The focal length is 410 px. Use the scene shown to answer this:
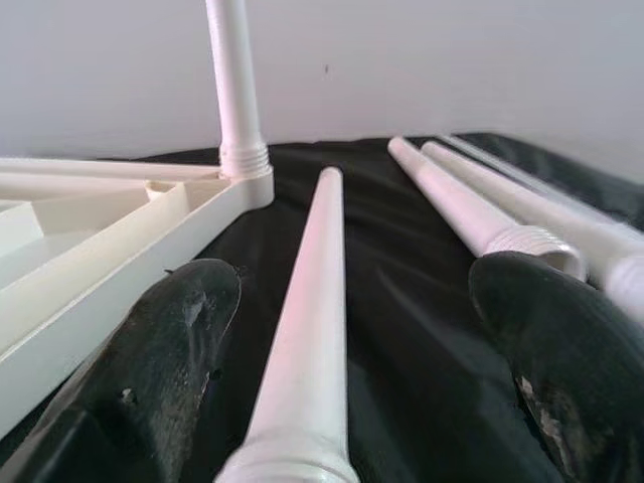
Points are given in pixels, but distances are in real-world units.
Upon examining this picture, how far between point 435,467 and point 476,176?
0.288 metres

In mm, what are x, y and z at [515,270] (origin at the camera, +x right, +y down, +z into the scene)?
(40, 7, 84)

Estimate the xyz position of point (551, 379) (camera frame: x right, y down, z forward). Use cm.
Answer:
(4.0, 2.5, 6.9)

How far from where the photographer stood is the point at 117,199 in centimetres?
34.4

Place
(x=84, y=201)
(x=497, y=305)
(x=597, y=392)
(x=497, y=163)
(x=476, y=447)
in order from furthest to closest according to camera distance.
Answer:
(x=497, y=163) > (x=84, y=201) > (x=476, y=447) > (x=497, y=305) > (x=597, y=392)

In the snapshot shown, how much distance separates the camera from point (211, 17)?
346mm

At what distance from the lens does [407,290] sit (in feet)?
0.800

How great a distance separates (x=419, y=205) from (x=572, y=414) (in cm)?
33.4

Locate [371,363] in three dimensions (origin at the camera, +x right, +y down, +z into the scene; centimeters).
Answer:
(2.3, 5.8, 18.6)

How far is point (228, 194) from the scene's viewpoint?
0.375 meters

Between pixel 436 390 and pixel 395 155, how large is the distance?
39.0 centimetres

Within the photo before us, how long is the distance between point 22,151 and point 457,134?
626mm

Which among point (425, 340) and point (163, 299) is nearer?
point (163, 299)

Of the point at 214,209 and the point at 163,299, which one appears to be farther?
the point at 214,209

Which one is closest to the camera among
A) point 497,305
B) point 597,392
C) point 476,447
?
point 597,392

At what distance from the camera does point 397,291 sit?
0.243 meters

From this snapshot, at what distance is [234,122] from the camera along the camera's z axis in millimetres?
388

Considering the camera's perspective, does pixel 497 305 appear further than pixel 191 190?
No

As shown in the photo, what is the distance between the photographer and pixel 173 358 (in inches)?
2.64

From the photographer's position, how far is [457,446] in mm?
149

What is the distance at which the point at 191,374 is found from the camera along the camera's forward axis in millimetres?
72

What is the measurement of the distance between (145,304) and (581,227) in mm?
257

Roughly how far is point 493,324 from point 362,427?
0.293 feet
